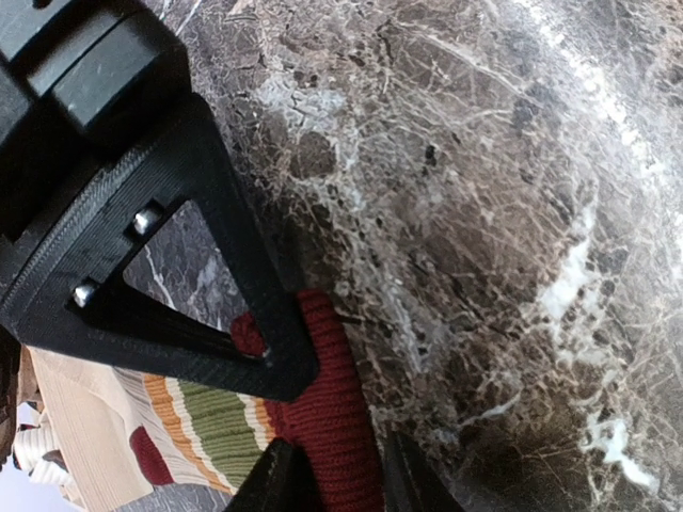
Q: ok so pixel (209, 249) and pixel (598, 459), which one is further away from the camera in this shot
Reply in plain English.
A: I think pixel (209, 249).
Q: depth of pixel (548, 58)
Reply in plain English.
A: Close to 6.8 cm.
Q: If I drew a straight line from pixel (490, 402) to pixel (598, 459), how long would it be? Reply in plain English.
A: ~3.4 cm
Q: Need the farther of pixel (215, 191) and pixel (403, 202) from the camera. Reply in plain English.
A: The farther one is pixel (403, 202).
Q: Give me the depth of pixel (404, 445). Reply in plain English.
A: It's about 8.2 cm away.
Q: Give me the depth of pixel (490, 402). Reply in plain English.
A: Looks like 8.2 cm.
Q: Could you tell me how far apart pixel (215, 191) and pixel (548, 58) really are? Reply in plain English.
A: I'd say 8.3 cm.
